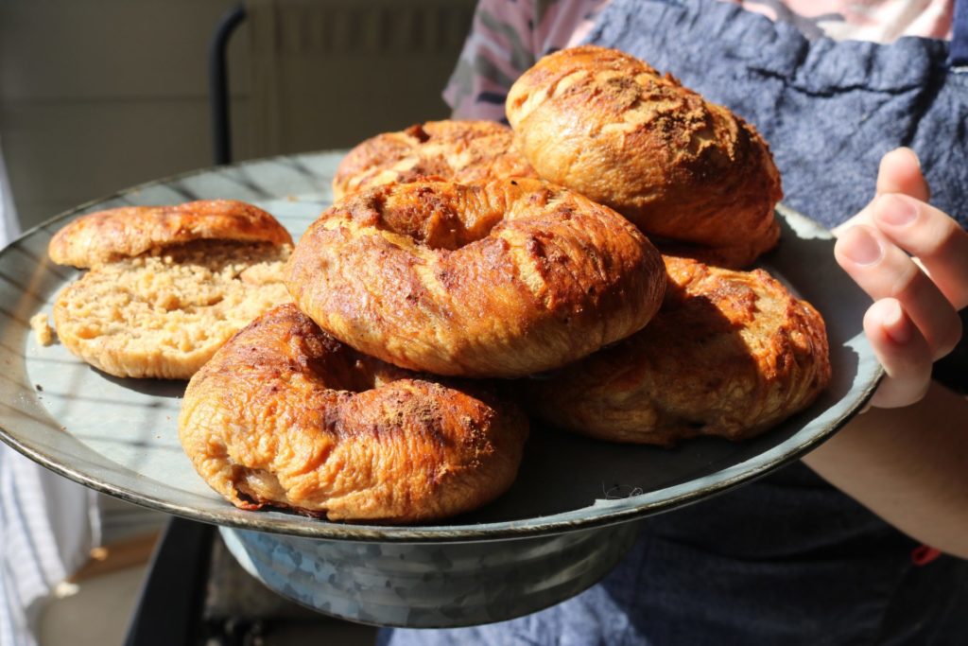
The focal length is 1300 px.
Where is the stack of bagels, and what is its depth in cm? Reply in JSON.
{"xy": [513, 304], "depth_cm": 36.1}
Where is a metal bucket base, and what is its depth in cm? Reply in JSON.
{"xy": [432, 574], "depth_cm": 39.6}
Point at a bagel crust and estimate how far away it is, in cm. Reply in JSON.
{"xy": [476, 277], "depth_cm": 36.5}
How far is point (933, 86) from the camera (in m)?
0.540
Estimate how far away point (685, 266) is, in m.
0.431
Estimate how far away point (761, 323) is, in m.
0.413
